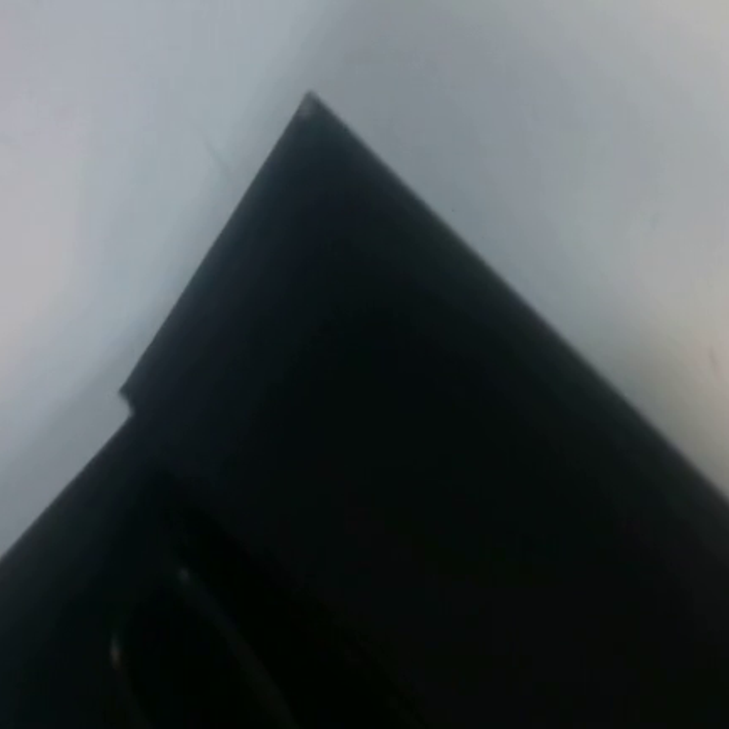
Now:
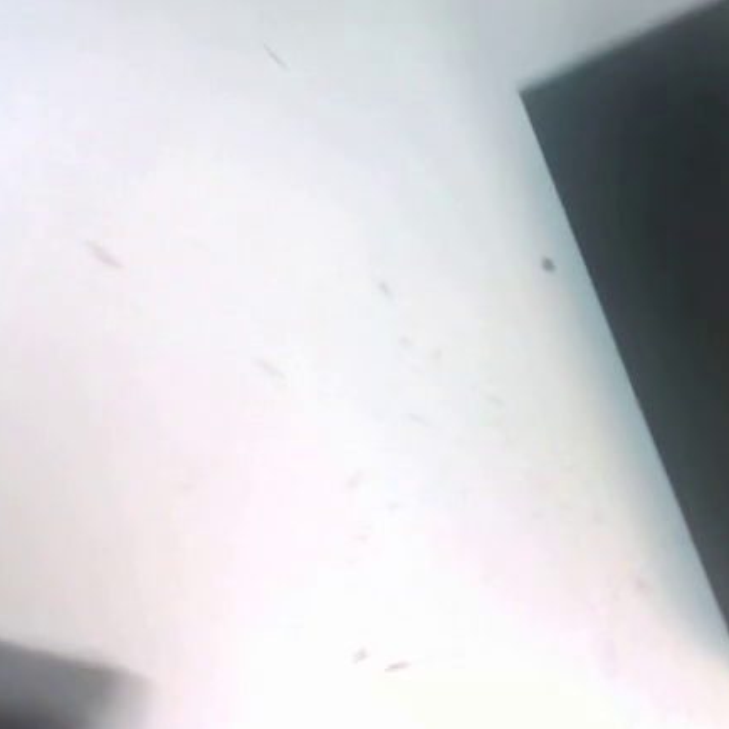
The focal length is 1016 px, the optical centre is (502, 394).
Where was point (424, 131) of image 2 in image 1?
out of view
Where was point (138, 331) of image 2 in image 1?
out of view
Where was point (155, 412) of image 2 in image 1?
out of view
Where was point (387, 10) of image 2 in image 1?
out of view
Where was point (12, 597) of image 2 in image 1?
out of view
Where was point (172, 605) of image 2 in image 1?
out of view
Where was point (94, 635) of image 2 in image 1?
out of view
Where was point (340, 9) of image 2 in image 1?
out of view
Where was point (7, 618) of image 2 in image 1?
out of view
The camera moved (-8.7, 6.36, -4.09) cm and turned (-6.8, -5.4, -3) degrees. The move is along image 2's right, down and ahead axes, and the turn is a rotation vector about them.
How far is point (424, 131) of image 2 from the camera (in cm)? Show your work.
Match in image 1: out of view, so can't triangulate
Depth by eye ≈ 28.6 cm
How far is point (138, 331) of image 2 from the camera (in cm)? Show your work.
Match in image 1: out of view, so can't triangulate
Depth by eye ≈ 31.1 cm
